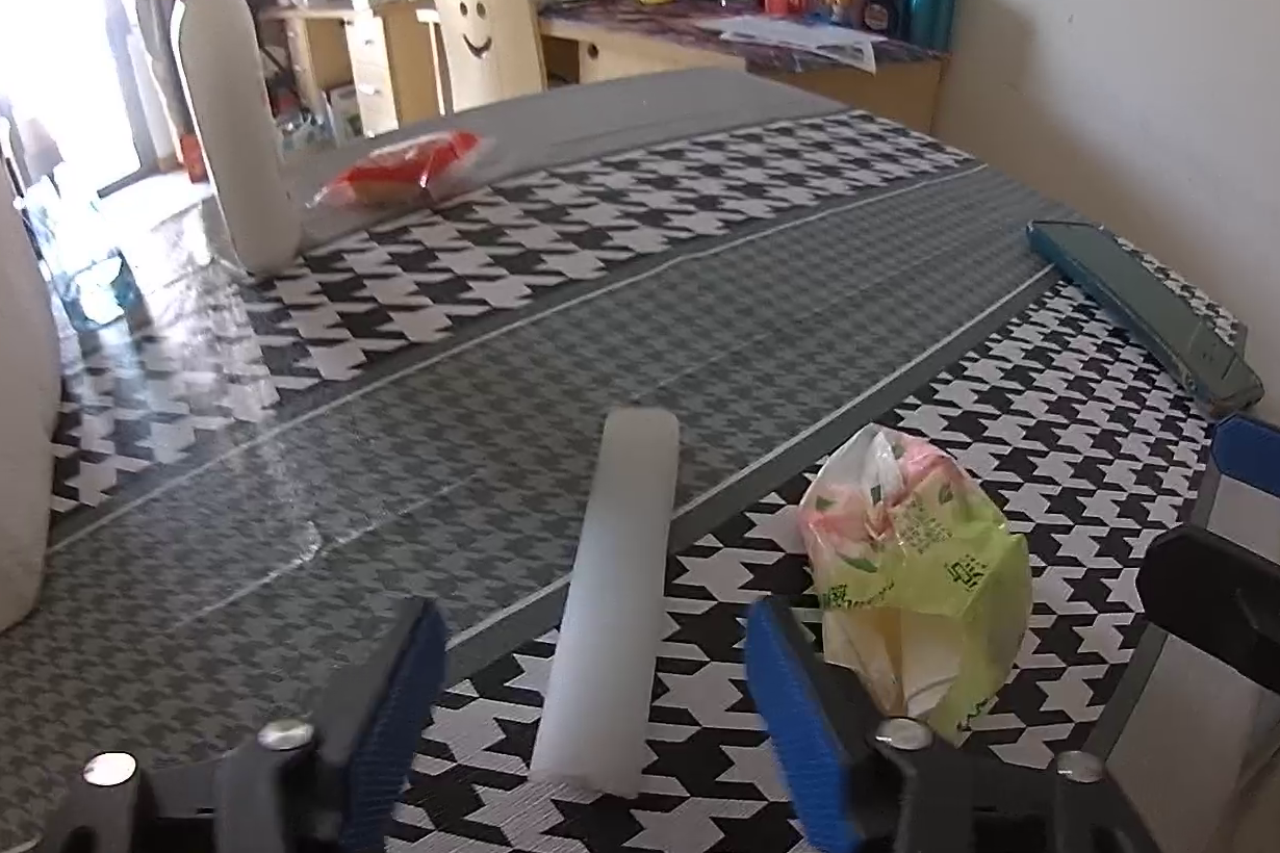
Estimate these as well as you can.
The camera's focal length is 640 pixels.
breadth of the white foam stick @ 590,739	2.2 cm
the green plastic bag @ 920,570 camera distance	11.8 cm
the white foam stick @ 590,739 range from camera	12.1 cm
